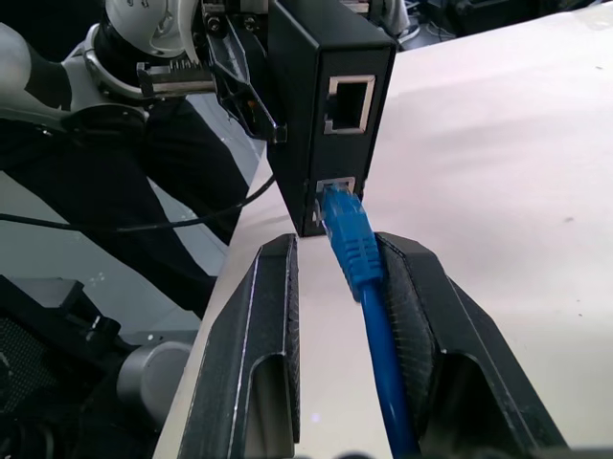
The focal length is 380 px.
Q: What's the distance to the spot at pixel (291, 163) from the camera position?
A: 121 mm.
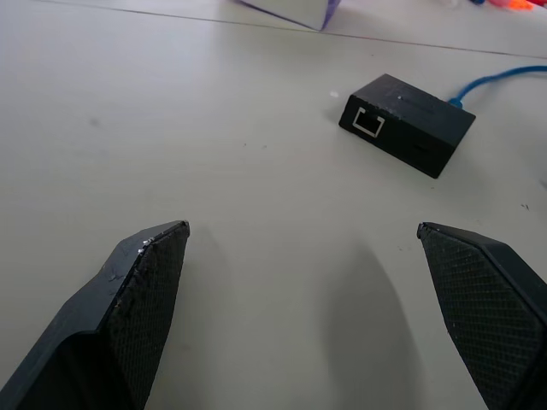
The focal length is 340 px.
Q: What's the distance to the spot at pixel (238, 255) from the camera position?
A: 109 mm.
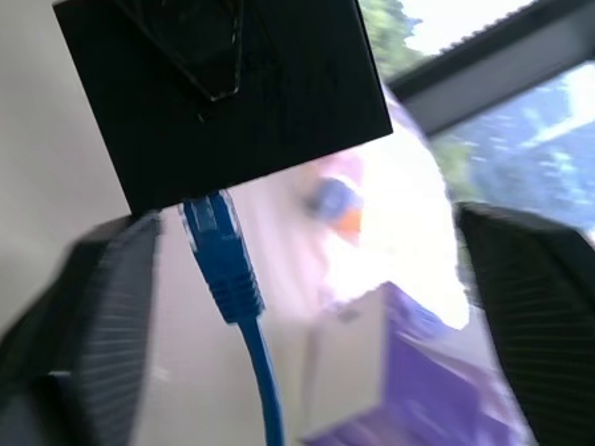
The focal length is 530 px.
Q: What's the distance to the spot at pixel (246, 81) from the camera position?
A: 103 mm.
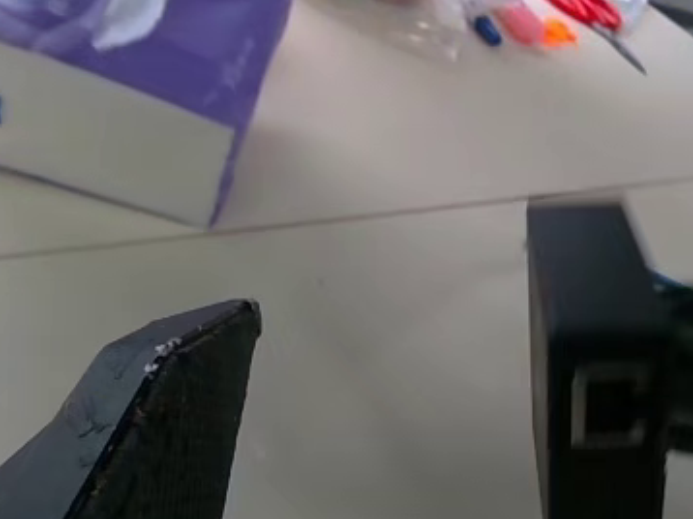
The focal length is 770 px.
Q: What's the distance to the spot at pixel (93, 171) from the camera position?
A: 246 mm.
